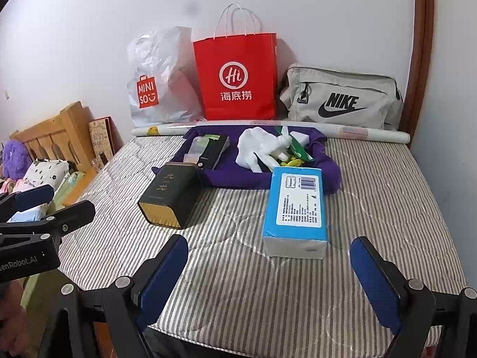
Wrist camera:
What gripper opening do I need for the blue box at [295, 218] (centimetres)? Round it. 9 centimetres
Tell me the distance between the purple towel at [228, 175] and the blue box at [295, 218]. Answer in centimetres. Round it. About 18 centimetres, straight-line.
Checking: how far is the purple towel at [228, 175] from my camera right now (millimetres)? Roughly 426 millimetres.
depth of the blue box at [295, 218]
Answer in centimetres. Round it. Approximately 31 centimetres.
